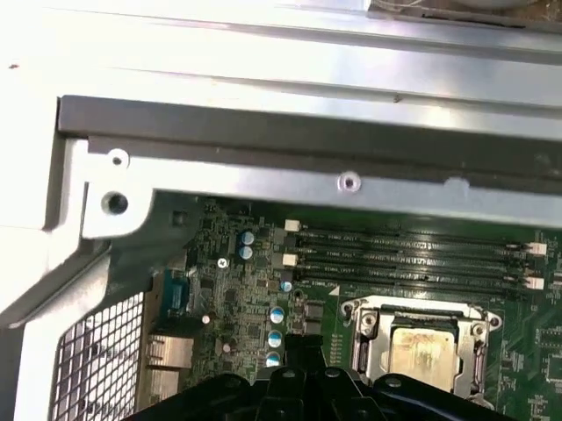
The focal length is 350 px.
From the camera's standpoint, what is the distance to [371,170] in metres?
0.074

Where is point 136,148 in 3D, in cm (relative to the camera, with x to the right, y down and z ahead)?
(-3.1, -1.4, 7.5)

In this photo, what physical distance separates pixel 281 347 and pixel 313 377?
108mm

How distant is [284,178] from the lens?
7.4cm

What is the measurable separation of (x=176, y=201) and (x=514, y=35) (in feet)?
0.881

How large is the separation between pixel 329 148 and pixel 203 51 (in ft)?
0.698

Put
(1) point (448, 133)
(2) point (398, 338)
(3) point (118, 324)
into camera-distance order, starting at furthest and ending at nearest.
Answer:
(2) point (398, 338)
(3) point (118, 324)
(1) point (448, 133)

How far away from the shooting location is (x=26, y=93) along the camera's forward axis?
0.075 m

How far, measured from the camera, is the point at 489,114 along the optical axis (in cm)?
24.7

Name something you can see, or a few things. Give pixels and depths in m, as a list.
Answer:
- silvery windowed cpu cover [414,308]: 0.219 m
- green circuit board [236,306]: 0.221 m

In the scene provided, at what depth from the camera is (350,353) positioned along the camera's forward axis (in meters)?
0.220

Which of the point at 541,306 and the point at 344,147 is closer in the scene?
the point at 344,147

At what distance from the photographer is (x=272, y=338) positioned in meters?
0.212

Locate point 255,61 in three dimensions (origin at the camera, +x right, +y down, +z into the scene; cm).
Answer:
(-1.7, -10.9, 24.8)

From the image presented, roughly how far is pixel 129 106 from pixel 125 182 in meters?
0.016

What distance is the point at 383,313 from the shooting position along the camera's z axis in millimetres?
214

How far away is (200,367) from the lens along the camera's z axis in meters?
0.220

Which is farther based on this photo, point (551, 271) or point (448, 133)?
point (551, 271)
